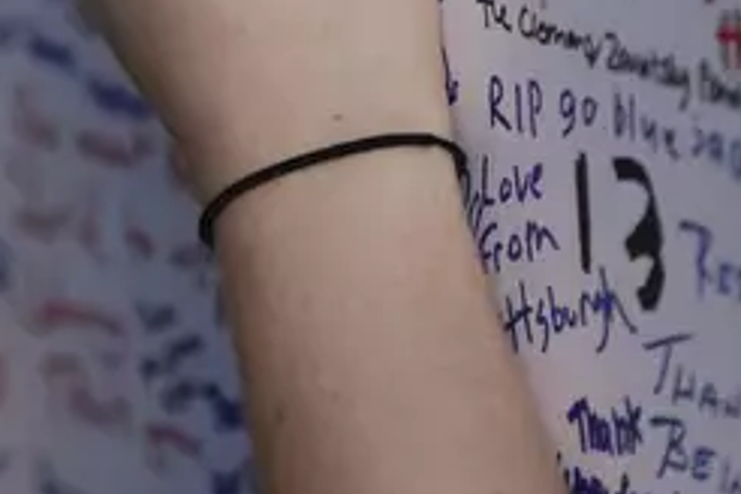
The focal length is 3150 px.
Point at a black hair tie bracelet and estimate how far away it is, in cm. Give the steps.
Position in the image: (317, 161)
Opposite edges: (203, 209), (456, 143)
Apparent size = √((456 − 203)² + (209 − 143)²) = 261 px
Physical size ≈ 5.8 cm
Distance from the camera = focal length × physical size / apparent size = 3150 × 5.8 / 261 = 70.0 cm
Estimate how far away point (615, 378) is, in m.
0.78
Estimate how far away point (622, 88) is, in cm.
79.2
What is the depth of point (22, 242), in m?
0.79
